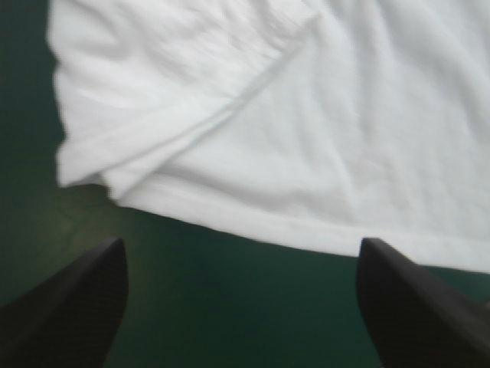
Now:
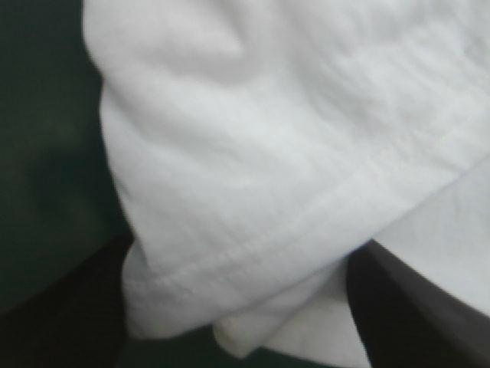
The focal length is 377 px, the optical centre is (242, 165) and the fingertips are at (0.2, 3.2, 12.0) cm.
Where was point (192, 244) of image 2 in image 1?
[93, 129]
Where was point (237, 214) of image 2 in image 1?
[116, 116]
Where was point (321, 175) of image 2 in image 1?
[163, 101]
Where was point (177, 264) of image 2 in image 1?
[84, 138]
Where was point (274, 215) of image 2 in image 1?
[135, 116]
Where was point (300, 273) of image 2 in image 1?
[147, 144]
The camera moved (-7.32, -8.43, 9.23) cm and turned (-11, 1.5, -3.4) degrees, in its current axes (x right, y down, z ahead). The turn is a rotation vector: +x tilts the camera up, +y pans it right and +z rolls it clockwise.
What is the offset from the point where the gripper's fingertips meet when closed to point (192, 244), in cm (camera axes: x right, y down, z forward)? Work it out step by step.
Match in image 1: (93, 129)
Lens distortion: small
Corrected for the turn = (93, 129) rotated by (11, -1.5, 3.4) degrees = (80, 43)
Disparity in y = 43 - 244 = -201 px
Pixels from centre = 43 - 165 = -122 px
Depth = (focal length * move down - pixels from centre * move ahead) / disparity = (377 * (-8.43) - (-122) * 9.23) / (-201) = (-3178.11 - (-1126.06)) / (-201) = -2052.05 / (-201) = 10.2 cm
Right of the camera = (x - centre x) * depth / focal length = (192 - 242) * 10.2 / 377 = -1.4 cm
Down from the camera = (y - centre y) * depth / focal length = (244 - 165) * 10.2 / 377 = 2.1 cm
From the fingertips = (right, down, depth) - fingertips = (-1.4, 2.1, 10.2) - (0.2, 3.2, 12.0) = (-1.6, -1.1, -1.8) cm
If I closed now, would that point be between the fingertips? maybe
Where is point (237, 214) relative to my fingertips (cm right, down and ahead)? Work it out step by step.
Match in image 1: (116, 116)
Lens distortion: small
Corrected for the turn = (116, 116) rotated by (11, -1.5, 3.4) degrees = (104, 30)
Disparity in y = 30 - 214 = -184 px
Pixels from centre = 30 - 165 = -135 px
Depth = (focal length * move down - pixels from centre * move ahead) / disparity = (377 * (-8.43) - (-135) * 9.23) / (-184) = (-3178.11 - (-1246.05)) / (-184) = -1932.06 / (-184) = 10.5 cm
Right of the camera = (x - centre x) * depth / focal length = (237 - 242) * 10.5 / 377 = -0.1 cm
Down from the camera = (y - centre y) * depth / focal length = (214 - 165) * 10.5 / 377 = 1.4 cm
From the fingertips = (right, down, depth) - fingertips = (-0.1, 1.4, 10.5) - (0.2, 3.2, 12.0) = (-0.3, -1.8, -1.5) cm
If I closed now, would that point be between the fingertips? no
